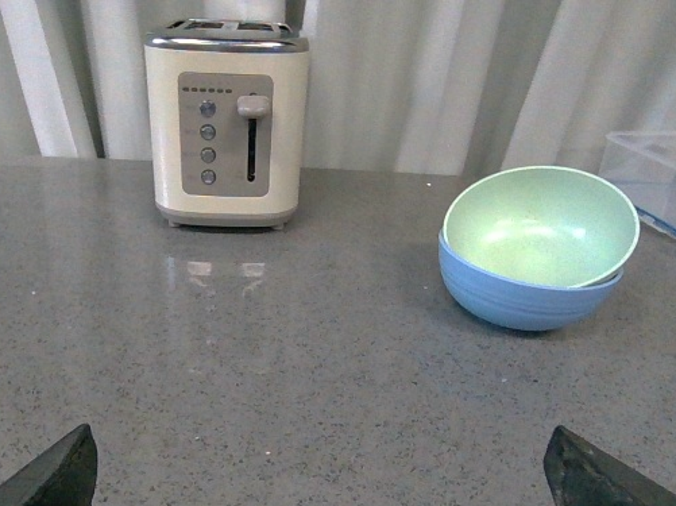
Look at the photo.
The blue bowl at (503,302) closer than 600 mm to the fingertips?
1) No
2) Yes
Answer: 2) Yes
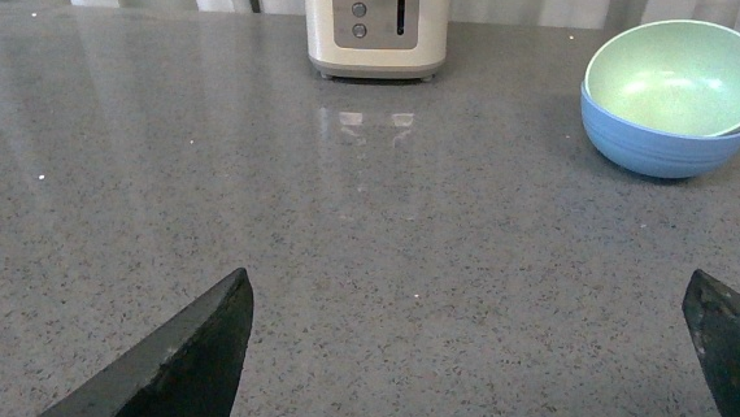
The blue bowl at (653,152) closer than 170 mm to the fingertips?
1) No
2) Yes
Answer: 1) No
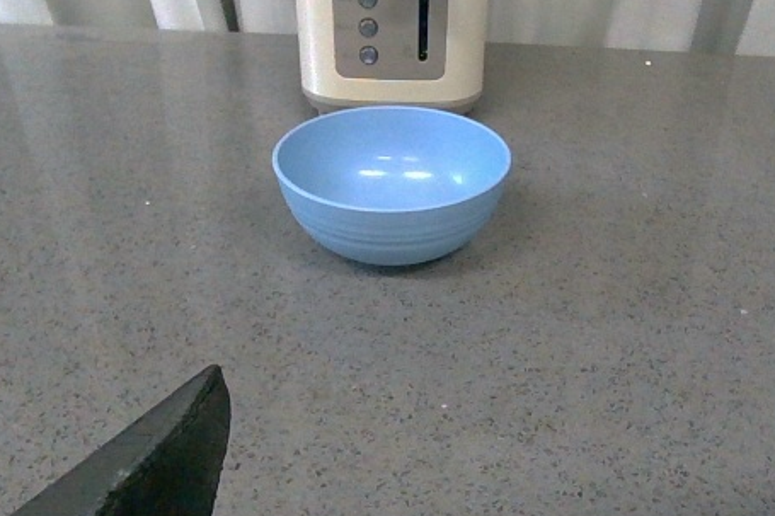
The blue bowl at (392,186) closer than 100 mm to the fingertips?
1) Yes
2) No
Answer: 2) No
